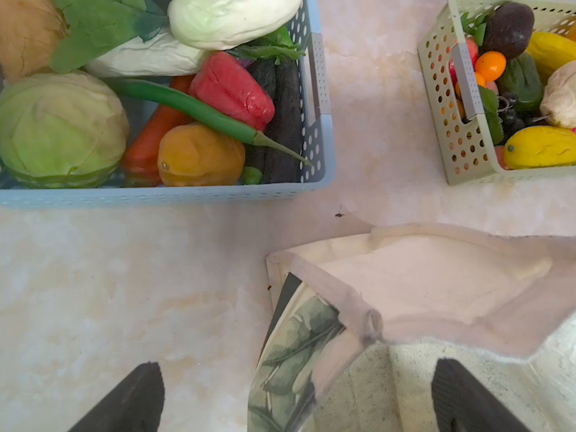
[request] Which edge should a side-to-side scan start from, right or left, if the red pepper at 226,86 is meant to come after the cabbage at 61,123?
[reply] left
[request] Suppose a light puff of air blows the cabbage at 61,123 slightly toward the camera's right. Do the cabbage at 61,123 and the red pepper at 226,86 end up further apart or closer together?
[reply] closer together
